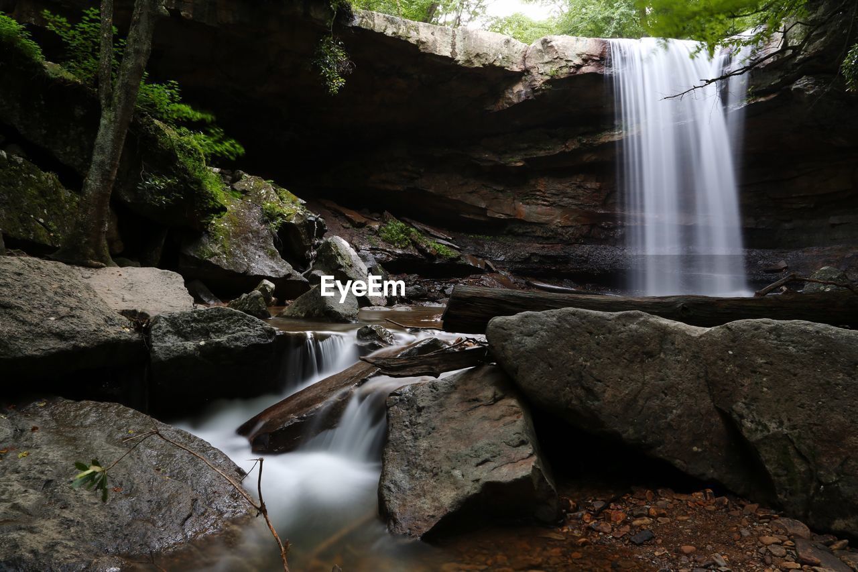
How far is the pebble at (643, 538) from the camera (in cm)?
255.7
